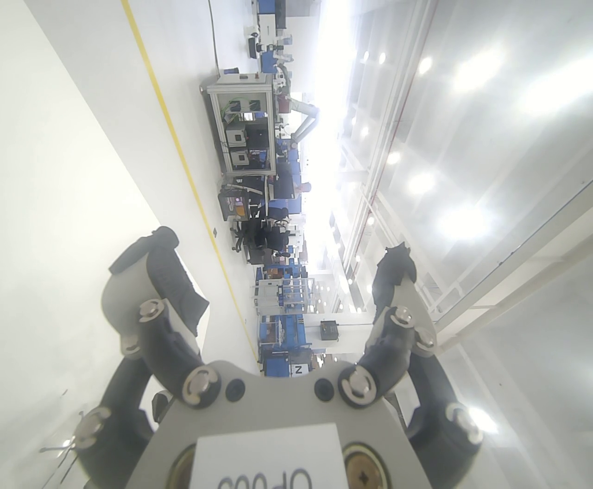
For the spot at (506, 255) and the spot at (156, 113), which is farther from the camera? The spot at (506, 255).
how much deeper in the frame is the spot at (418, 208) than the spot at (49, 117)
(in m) About 4.65 meters.
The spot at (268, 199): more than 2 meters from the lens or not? Yes.
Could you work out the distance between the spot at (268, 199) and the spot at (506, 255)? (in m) About 4.15 meters.
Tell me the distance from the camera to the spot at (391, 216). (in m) About 5.71 meters.
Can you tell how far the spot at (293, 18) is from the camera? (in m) About 4.64 meters.
